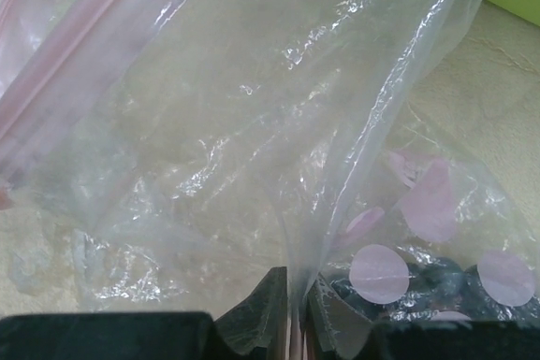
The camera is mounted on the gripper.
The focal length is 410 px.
How far is the zip-top bag at pixel (208, 110) displaced sideways from the gripper fingers in millimetres? Number only. Use signs: + is right. -43
How far is the zip-top bag at pixel (208, 110) in front of your fingers, counting only the gripper's forward direction in millimetres? Number only. 84
